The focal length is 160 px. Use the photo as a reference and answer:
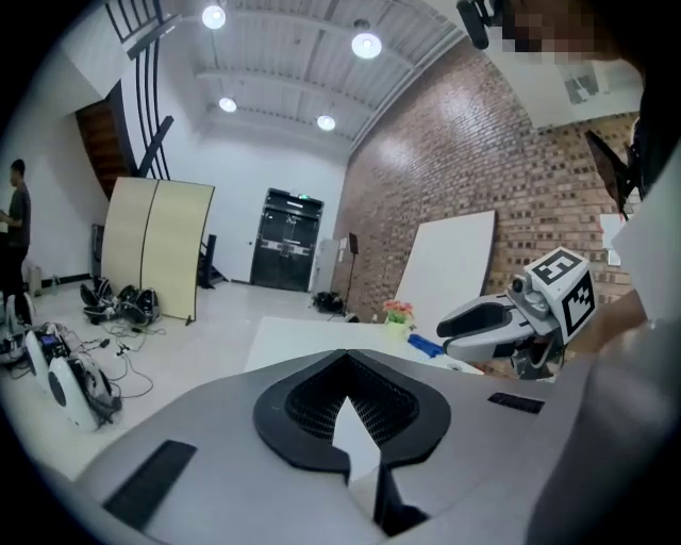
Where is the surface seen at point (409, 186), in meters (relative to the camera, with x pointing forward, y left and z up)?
(2.179, -0.979, 1.281)

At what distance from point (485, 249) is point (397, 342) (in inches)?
40.17

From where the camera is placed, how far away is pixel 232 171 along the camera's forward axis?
4.11 m

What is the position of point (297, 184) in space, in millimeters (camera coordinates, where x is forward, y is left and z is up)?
(5019, 1598, 2975)

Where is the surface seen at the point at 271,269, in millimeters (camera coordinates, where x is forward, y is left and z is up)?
(5103, 2405, 57)

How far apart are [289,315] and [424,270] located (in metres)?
2.54

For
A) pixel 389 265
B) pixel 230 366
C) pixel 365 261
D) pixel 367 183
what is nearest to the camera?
pixel 230 366

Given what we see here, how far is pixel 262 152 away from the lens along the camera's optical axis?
4.39 metres

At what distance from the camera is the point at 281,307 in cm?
342.5

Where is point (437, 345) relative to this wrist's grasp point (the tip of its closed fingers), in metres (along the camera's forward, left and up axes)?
(0.545, -0.429, -0.292)

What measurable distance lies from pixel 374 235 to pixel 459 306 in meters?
2.13

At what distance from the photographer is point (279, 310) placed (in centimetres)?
319.3

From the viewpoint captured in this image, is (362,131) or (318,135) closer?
(362,131)

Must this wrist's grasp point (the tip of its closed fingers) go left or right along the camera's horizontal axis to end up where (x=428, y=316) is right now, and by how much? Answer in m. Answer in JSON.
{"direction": "right", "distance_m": 0.725}

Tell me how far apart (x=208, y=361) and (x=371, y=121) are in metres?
6.34

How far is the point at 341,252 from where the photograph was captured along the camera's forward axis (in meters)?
4.52

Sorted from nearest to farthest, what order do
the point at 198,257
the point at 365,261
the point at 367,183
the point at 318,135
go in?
the point at 198,257 → the point at 365,261 → the point at 367,183 → the point at 318,135

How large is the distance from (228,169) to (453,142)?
5.97 meters

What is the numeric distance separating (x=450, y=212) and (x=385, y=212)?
1.34 m

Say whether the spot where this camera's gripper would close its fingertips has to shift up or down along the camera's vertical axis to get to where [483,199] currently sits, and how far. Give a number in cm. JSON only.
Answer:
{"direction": "up", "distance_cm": 71.7}

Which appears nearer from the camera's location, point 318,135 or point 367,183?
point 367,183

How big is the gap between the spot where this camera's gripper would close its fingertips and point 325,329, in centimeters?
69.5

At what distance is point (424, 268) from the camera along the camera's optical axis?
5.079 ft

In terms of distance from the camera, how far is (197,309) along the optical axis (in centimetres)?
206.9

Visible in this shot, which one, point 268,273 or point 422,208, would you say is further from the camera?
point 268,273

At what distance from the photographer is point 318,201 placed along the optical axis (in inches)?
211.00

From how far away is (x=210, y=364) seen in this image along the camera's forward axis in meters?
1.11
